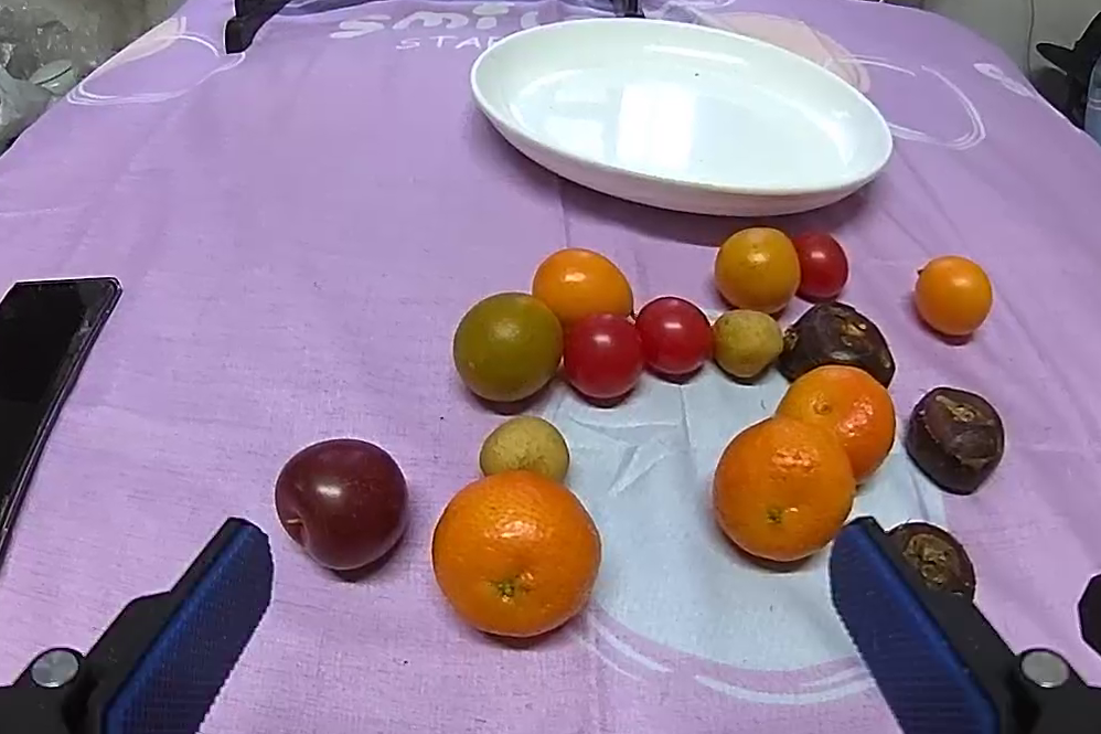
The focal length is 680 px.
- Rotate this picture by 180°. Which side is the black phone at [28, 380] on relative to the dark red fruit at [340, 495], left or right?
= right
- Seen by the camera, which item is not farther left, the black phone at [28, 380] or the dark red fruit at [340, 495]?
= the dark red fruit
- Would the dark brown bristly fruit at [953, 429] have to move leftward in the picture to reach its centre?
= yes
- In a list sorted by decreasing x-coordinate, would an object exactly at the image centre come after or before the dark brown bristly fruit at [953, 429]?
= after
